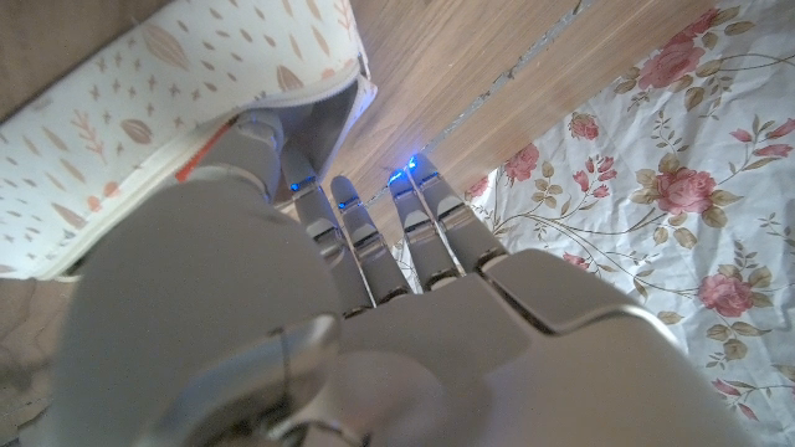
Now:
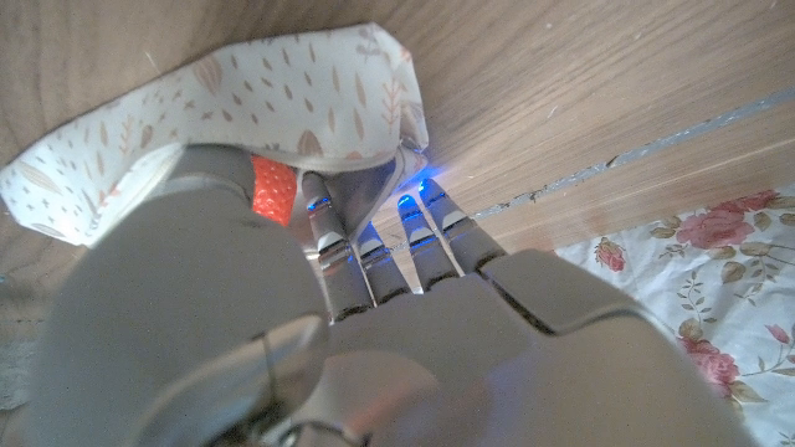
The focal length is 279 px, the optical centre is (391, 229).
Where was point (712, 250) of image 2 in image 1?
[672, 84]
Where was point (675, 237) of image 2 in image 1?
[637, 86]
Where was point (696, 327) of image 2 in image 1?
[672, 159]
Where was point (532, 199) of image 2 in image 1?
[510, 78]
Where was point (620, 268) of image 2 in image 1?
[595, 135]
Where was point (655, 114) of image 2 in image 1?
out of view
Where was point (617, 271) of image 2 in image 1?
[594, 138]
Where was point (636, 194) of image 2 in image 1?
[600, 46]
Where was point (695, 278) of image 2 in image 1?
[662, 117]
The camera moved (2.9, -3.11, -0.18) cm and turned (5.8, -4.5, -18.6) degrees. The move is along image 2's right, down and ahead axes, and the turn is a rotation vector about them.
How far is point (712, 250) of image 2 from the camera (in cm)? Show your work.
Same point in image 1: (672, 84)
Lens distortion: small, but non-square pixels can throw off triangulation
Depth ~ 34.3 cm
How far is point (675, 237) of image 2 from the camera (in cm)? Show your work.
Same point in image 1: (637, 86)
Lens distortion: small, but non-square pixels can throw off triangulation
Depth ~ 36.9 cm
